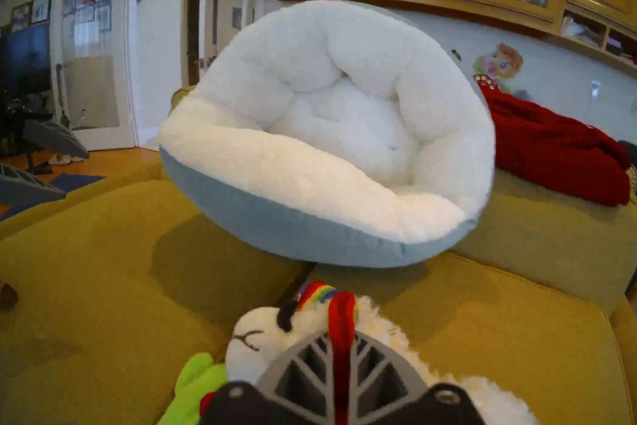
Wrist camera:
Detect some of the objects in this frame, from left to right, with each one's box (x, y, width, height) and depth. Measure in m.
- white and gray pet bed: [159, 0, 336, 267], 0.565 m
- red blanket: [482, 87, 148, 120], 0.542 m

